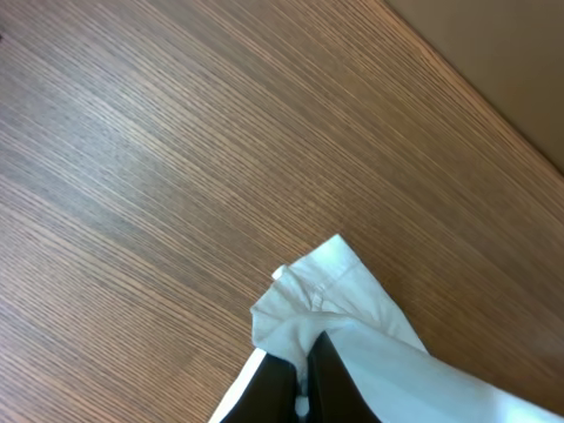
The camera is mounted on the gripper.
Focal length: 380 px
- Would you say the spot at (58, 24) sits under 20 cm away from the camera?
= No.
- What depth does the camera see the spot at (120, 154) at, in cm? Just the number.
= 25.2
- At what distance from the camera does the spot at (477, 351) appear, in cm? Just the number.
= 28.6
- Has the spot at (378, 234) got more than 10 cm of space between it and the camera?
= Yes.
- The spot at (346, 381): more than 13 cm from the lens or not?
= No.
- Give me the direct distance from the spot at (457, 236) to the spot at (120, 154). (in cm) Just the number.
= 24.8
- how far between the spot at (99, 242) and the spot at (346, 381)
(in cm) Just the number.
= 22.3
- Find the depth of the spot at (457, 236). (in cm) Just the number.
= 28.6
